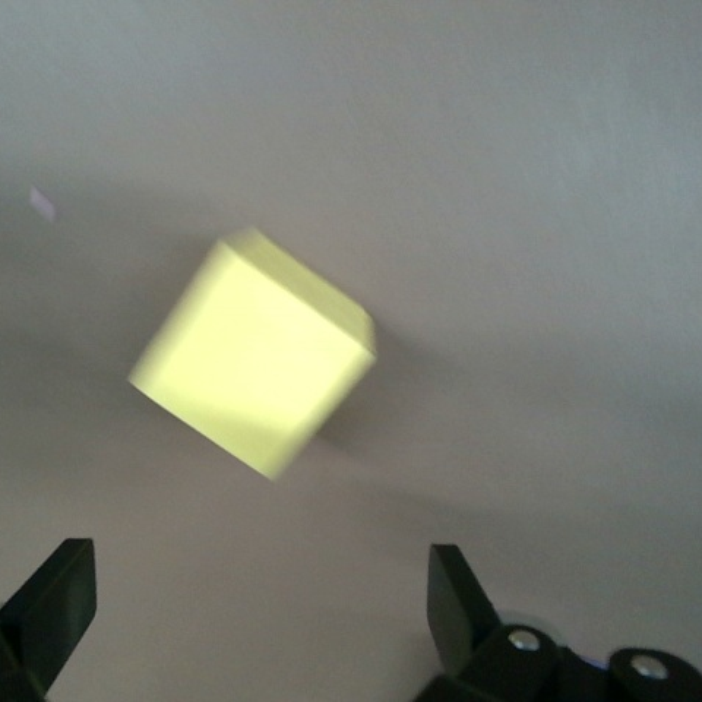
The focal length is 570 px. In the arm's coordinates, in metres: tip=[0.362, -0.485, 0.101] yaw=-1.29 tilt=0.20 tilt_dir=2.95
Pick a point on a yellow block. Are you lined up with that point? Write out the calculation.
Yellow block: pixel (262, 347)
Where the gripper would land: (297, 428)
Offset right in the image: about -0.005 m
Offset up in the image: about 0.055 m
Image right, in the arm's axes = (cos(yaw), sin(yaw)) = (cos(-1.29), sin(-1.29)) = (0.277, -0.961)
Image up, in the arm's axes = (-sin(yaw), cos(yaw)) = (0.961, 0.277)
Move = offset right * image right + offset up * image up = -0.005 * (0.277, -0.961) + 0.055 * (0.961, 0.277) = (0.051, 0.020) m
Goal = tip + move = (0.362, -0.485) + (0.051, 0.020) = (0.413, -0.465) m
Distance to move = sqrt(0.051^2 + 0.020^2) = 0.055 m
Lined up (within 0.02 m)? 0.055 >= 0.02, so no
